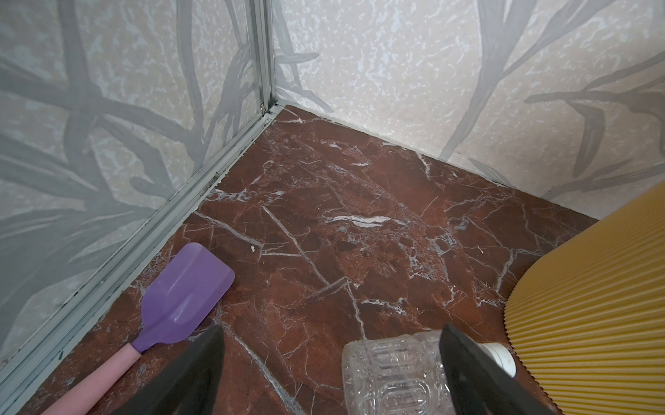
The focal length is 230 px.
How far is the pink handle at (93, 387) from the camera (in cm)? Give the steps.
Actual span ≈ 2.0 cm
Edges: (85, 377), (101, 397)
Apparent span = √((101 - 85)² + (397 - 377)²) = 26 px
Depth = focal length × actual span / apparent span = 230 × 2.0 / 26 = 17.7 cm
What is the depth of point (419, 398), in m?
0.196
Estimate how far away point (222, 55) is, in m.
0.378
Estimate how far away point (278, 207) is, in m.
0.339
